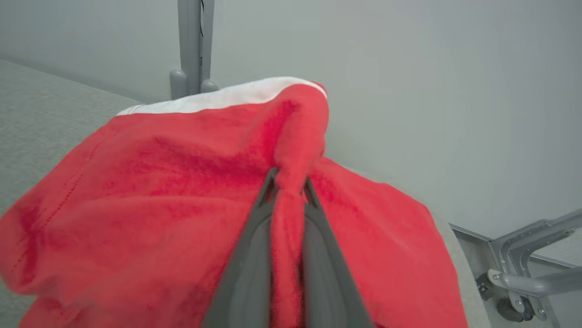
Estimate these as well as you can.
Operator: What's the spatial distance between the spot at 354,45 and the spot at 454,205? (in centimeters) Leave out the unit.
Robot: 63.2
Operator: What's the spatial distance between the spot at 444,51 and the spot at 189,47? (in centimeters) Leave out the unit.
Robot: 47.5
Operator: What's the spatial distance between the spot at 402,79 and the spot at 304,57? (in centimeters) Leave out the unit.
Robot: 19.9
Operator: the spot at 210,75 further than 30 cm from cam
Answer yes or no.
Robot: Yes
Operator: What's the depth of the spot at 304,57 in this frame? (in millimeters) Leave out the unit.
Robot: 424
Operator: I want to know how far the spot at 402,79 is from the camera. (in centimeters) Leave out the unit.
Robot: 43.6
